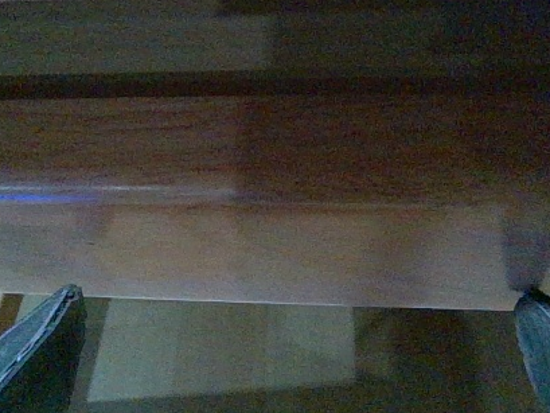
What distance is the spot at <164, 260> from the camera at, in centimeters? About 10.3 centimeters.
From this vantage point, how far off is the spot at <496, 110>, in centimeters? About 9.1 centimeters.
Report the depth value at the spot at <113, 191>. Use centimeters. About 8.8 centimeters.
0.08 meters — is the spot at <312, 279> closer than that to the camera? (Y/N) N.
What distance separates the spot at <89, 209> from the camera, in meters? About 0.090 meters.
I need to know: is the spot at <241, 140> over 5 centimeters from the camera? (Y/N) Y.
